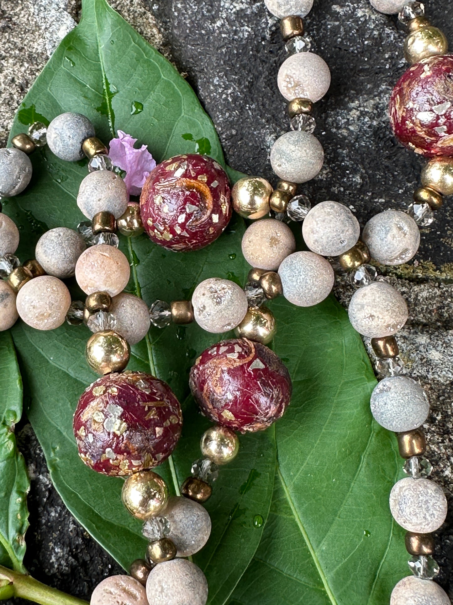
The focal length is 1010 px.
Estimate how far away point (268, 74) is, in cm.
19.6
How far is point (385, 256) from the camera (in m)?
0.18
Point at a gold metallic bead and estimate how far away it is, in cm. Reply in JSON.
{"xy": [144, 494], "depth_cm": 16.6}
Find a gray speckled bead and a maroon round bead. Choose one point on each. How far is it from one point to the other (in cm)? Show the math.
Gray speckled bead: pixel (377, 310), depth ≈ 17.7 cm
Maroon round bead: pixel (127, 423), depth ≈ 16.5 cm
Offset in the image plane ≈ 4.7 cm
Depth offset = 17.7 − 16.5 = 1.2 cm
Straight-line distance = √(offset in the image plane² + depth offset²) = √(4.7² + 1.2²) = 4.9 cm
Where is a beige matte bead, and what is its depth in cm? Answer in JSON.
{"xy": [43, 302], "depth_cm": 17.7}
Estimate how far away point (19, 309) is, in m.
0.18
